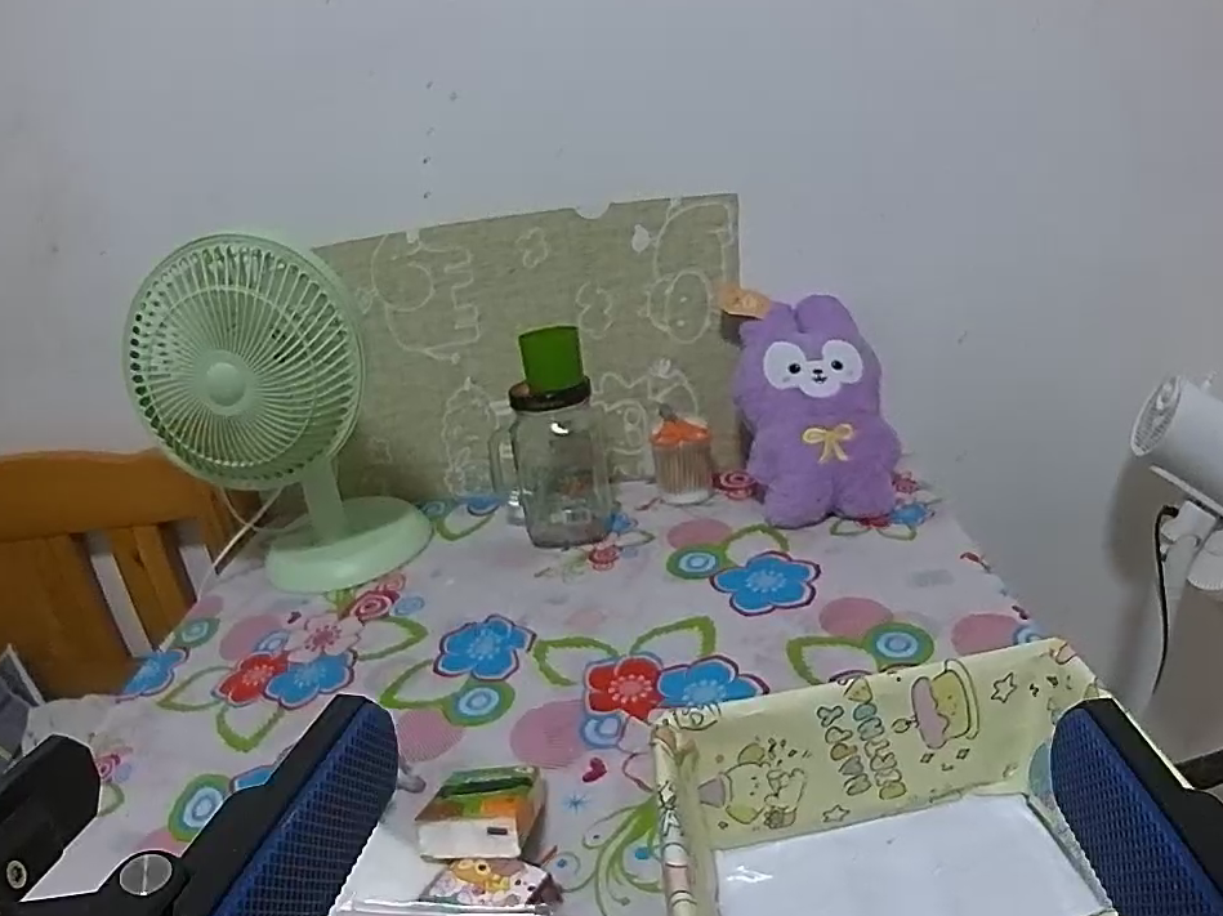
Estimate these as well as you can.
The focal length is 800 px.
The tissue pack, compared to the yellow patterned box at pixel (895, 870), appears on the left side in the image.
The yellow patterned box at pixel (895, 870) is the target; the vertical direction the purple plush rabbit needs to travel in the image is down.
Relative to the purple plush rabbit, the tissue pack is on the left in the image.
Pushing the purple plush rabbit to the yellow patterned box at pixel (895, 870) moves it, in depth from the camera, closer
